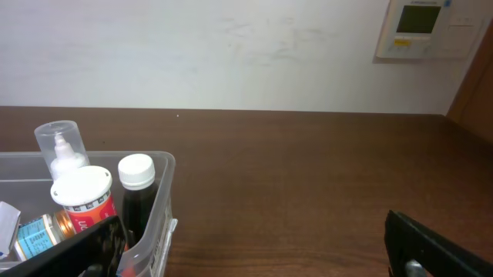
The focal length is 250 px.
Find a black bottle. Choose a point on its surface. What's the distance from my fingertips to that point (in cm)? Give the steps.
Where the fingertips would meet: pixel (243, 229), depth ≈ 9.5 cm
Black bottle: pixel (135, 165), depth ≈ 22.3 cm
Forward = object depth − fingertip depth = 22.3 − 9.5 = 12.8 cm
Right of the fingertips ≈ -9.7 cm
Down from the fingertips ≈ -1.0 cm
Straight-line distance = √(forward² + right² + down²) = √(12.8² + (-9.7)² + (-1.0)²) = 16.1 cm
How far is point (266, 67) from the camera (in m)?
0.597
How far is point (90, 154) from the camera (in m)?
0.263
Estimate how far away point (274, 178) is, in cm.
40.1
